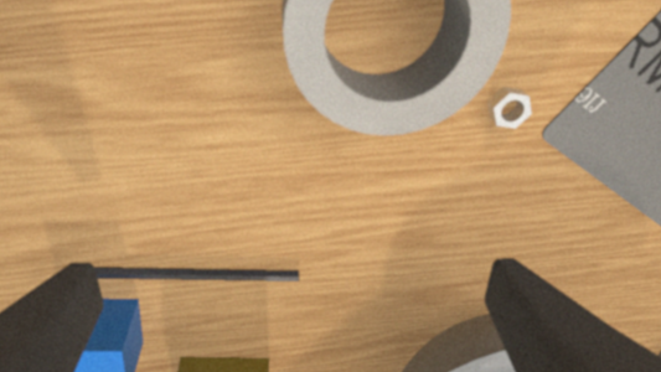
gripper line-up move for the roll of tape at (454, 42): 38 millimeters to the right; 64 millimeters up
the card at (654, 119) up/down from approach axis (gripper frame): 36 millimeters up
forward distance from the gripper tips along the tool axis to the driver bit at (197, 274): 17 millimeters
